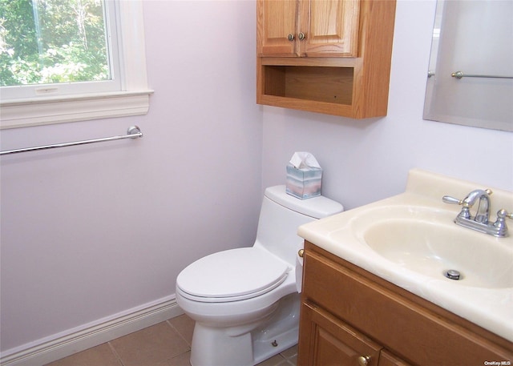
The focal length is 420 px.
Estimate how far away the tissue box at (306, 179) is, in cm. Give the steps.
Opposite edges: (285, 183), (321, 183)
Physical size ≈ 15.3 cm
Size in pixels = 321 - 285 = 36 px
Depth = focal length × physical size / size in pixels = 420 × 15.3 / 36 = 178.5 cm
